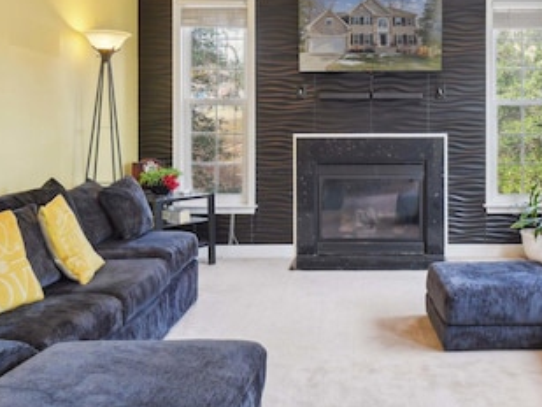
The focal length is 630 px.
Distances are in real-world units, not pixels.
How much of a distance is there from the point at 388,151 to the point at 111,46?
7.86 feet

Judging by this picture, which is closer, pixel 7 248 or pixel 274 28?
pixel 7 248

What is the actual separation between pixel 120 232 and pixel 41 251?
986mm

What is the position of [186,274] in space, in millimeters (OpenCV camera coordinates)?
(-522, 448, 4310)

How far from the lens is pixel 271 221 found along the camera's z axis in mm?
5819

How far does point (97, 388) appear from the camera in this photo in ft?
6.49

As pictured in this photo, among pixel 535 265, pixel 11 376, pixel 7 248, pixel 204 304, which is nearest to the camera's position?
pixel 11 376

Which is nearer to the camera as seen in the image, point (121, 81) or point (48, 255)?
point (48, 255)

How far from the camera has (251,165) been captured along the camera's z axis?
5.76m

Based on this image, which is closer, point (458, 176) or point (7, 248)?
point (7, 248)

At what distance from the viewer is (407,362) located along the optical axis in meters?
3.24

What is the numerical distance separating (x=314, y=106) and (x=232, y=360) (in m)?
3.77

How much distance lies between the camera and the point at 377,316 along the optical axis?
13.4 feet

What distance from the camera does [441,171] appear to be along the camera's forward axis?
17.8 ft

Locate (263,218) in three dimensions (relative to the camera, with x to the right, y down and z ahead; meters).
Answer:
(-0.04, 0.12, 5.83)

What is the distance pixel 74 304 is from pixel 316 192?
3006mm

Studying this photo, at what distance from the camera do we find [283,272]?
5.37 metres

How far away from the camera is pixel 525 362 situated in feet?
10.4

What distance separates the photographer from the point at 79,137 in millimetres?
4847

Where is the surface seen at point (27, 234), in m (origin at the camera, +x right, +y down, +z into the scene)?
(-1.15, 0.13, 3.32)

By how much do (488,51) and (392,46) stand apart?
2.94ft

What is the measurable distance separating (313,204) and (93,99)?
1979 millimetres

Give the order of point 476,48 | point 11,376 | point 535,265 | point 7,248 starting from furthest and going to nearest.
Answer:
point 476,48
point 535,265
point 7,248
point 11,376
